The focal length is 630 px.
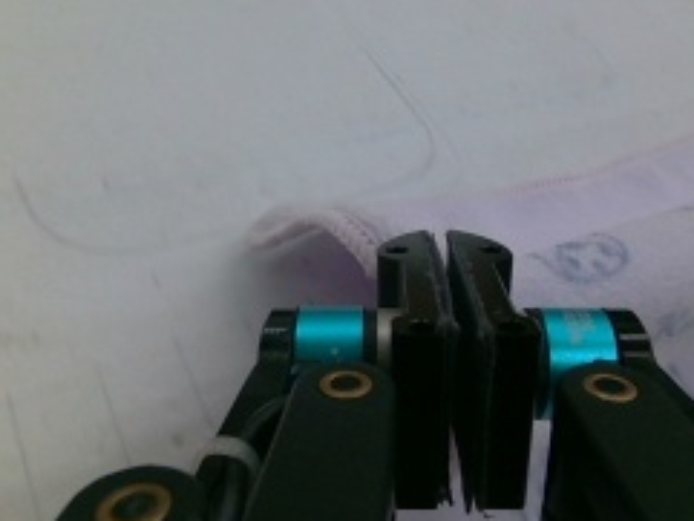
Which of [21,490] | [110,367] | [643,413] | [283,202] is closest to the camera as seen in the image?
[643,413]

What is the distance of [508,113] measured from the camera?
10.57 inches

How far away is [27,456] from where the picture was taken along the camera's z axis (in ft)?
0.464

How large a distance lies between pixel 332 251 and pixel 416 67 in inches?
4.80

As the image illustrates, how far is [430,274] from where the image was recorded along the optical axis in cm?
9.6

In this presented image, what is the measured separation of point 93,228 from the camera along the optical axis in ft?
0.600

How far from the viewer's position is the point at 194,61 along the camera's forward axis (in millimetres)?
241

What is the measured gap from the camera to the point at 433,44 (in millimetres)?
290

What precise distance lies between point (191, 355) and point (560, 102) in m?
0.208

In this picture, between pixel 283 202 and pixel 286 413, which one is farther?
pixel 283 202

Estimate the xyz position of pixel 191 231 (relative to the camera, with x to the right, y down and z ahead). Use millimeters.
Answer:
(-46, -9, 190)

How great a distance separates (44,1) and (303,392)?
23.7 cm

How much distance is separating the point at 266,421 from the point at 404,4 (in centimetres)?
27.8

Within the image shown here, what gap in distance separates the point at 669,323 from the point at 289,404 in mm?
157

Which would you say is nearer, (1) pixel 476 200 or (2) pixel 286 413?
(2) pixel 286 413

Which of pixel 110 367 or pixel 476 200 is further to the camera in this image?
pixel 476 200

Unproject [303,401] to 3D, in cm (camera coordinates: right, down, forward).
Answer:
(-0.5, 1.5, 6.9)

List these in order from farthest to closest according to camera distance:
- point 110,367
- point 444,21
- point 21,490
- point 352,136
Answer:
point 444,21, point 352,136, point 110,367, point 21,490

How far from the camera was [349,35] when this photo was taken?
27.8 centimetres

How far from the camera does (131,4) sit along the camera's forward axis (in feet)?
0.839

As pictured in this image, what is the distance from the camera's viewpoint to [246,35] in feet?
0.852

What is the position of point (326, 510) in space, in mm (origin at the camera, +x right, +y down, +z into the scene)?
(-2, 21, 54)

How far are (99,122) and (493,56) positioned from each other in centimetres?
18.2
